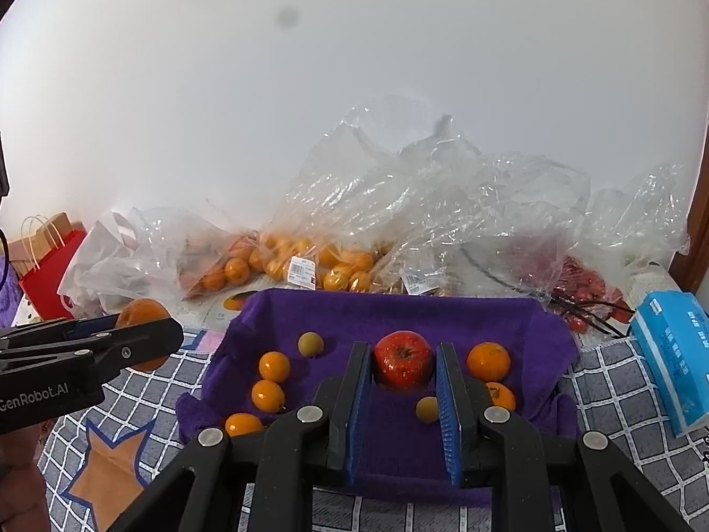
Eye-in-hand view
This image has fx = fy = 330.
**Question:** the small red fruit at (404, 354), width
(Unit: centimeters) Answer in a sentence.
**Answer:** It measures about 2.0 cm.

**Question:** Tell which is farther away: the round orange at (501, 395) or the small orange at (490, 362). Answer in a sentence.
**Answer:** The small orange lies farther out.

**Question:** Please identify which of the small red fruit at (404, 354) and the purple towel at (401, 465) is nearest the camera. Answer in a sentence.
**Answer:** That would be the small red fruit.

